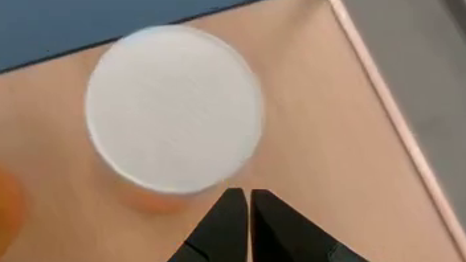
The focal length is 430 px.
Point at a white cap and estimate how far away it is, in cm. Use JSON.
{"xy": [217, 174], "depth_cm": 10.5}
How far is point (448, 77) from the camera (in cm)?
128.5
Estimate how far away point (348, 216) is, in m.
0.178
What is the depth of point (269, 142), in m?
0.181
